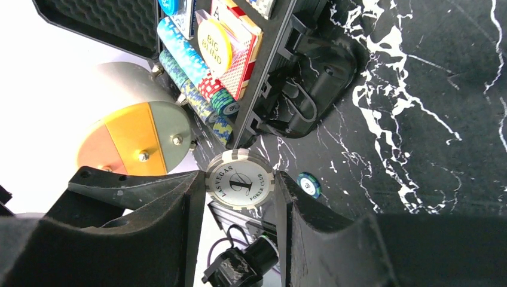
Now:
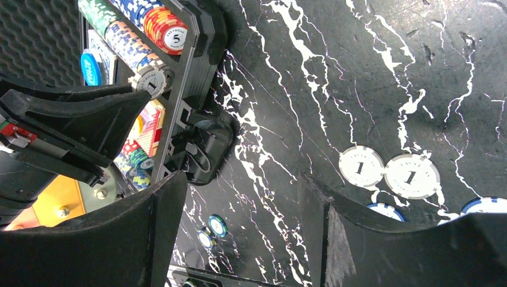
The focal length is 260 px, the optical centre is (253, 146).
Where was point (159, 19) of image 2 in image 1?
out of view
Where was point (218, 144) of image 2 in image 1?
[332, 83]
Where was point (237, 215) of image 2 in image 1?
[340, 177]
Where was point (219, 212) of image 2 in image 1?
[314, 171]
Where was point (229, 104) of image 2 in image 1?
[355, 23]
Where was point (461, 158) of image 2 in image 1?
out of view
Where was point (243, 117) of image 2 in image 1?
[377, 42]
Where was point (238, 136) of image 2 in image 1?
[363, 73]
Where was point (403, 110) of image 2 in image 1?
out of view
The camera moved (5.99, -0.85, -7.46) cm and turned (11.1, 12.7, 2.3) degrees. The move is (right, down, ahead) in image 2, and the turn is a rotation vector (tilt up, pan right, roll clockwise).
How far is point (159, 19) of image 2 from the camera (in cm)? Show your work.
In image 1: out of view, so can't triangulate
Depth ≈ 24.5 cm
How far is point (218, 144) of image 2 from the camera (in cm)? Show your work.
In image 1: (332, 83)
Lens distortion: small
Without the rotation = (332, 83) rotated by (-11.1, -12.7, -2.3) degrees = (269, 134)
Parallax in x = 269 - 218 = 51 px
Pixels from centre = 269 - 253 = 16 px
Depth = (focal length · move right - pixels from centre · move ahead) / parallax = (260 · 5.99 - 16 · (-7.46)) / 51 = (1557.4 - (-119.36)) / 51 = 1676.76 / 51 = 32.9 cm
